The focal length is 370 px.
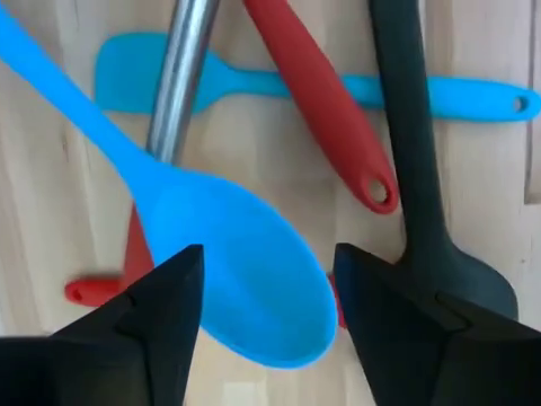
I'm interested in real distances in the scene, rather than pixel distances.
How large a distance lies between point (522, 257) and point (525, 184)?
0.121 feet

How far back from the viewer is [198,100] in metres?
0.176

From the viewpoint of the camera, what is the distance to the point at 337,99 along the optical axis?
16.2 cm

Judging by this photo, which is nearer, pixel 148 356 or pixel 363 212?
pixel 148 356

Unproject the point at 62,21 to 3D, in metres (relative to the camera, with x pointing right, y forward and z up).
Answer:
(-0.105, 0.176, 0.092)

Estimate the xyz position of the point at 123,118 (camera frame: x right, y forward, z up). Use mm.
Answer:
(-76, 183, 43)

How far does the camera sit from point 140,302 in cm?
6.8

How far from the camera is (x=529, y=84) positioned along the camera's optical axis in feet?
0.559

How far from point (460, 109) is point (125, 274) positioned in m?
0.182

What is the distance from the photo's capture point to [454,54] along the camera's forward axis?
17.0 cm

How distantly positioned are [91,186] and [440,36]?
18.6cm

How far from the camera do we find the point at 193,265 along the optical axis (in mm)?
89

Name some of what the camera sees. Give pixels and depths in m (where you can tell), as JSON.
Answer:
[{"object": "red spoon", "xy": [318, 102], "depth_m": 0.163}, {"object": "small blue spatula", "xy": [448, 96], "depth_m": 0.166}, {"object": "black ladle", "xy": [425, 193], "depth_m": 0.174}, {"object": "blue spoon", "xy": [221, 244]}]

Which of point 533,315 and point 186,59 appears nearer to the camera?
point 186,59

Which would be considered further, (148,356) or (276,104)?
(276,104)

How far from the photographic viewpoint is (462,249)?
0.189 metres

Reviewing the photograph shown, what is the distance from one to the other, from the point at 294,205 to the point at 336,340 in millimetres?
77

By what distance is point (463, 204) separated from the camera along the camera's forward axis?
0.602ft
